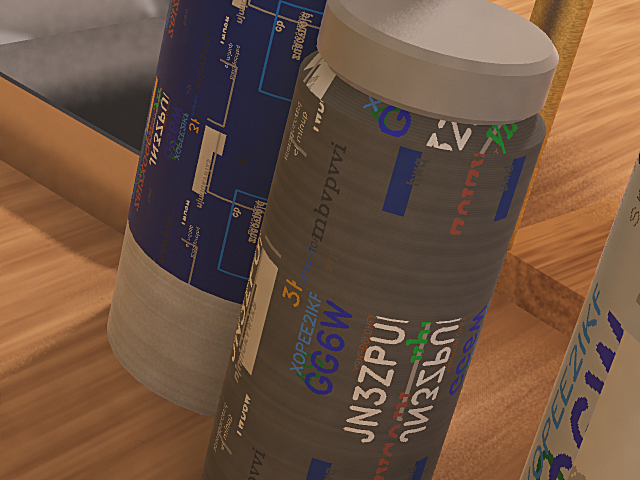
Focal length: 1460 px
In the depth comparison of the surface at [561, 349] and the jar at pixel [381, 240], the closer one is the jar at pixel [381, 240].
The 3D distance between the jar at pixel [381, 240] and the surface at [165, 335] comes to 11.6 cm.
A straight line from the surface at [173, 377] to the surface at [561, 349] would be 15.8 cm long.
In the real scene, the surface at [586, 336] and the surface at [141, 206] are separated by 18.2 cm, point to point.
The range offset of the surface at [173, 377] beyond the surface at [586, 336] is 14.9 cm.
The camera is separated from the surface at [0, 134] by 54.8 cm.
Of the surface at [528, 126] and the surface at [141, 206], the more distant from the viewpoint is the surface at [141, 206].
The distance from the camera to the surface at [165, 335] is 43.0 cm.
